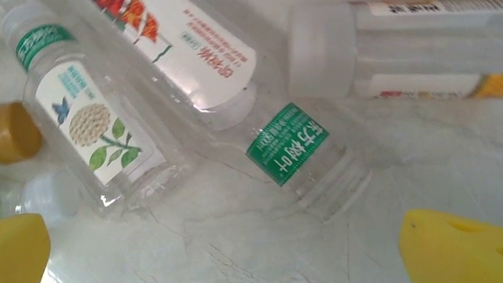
### Toward which side of the image, left or right, must the gold cap at (10, 134) move to be horizontally centred?
Right

### gripper left or right of the white-labelled bottle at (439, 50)?
Left

### Which direction, right or left, gets the white-labelled bottle over to the white cap at (322, 30)?
Left

### If the robot picked up the white-labelled bottle, which way would it have to carry it in the image to reach the gold cap at (10, 134), down or up?
Down

